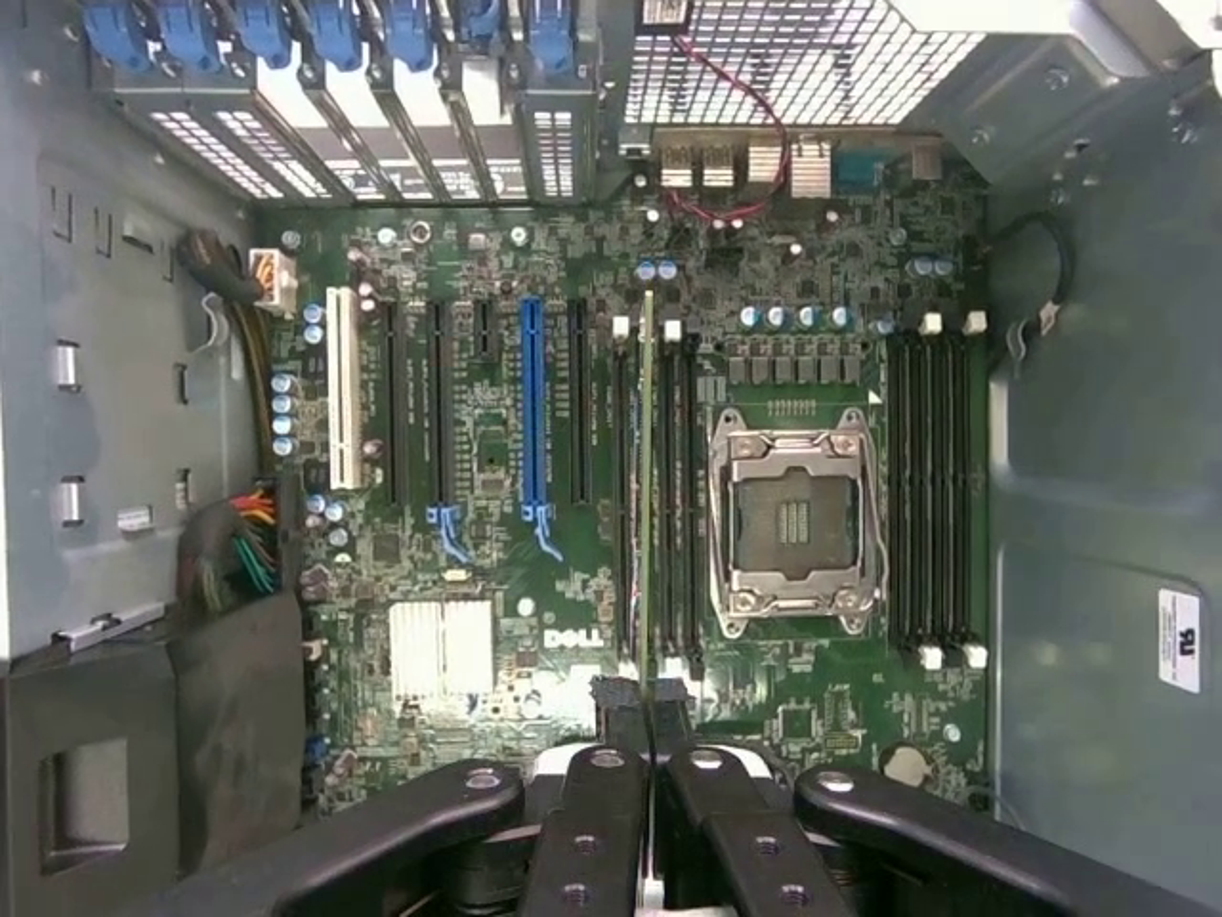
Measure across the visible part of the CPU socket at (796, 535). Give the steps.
Physical size ≈ 8.3 cm
Endpoints: (793, 430), (799, 615)
Size in pixels = sqrt((799 - 793)^2 + (615 - 430)^2) = 185 px
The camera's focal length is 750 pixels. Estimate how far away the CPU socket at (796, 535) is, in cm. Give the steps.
Depth = focal length * physical size / size in pixels = 750 * 8.3 / 185 = 33.6 cm
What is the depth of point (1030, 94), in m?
0.24
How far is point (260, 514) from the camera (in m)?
0.30
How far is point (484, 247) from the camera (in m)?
0.33
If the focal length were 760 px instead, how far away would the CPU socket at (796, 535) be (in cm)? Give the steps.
Depth = focal length * physical size / size in pixels = 760 * 8.3 / 185 = 34.1 cm
